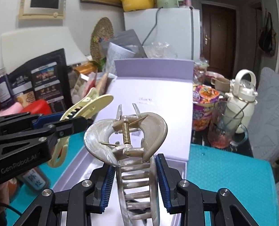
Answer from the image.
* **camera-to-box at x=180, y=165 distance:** 0.24 meters
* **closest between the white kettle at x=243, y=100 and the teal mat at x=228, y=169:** the teal mat
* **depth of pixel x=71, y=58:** 0.47 meters
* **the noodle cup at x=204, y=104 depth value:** 0.33 meters
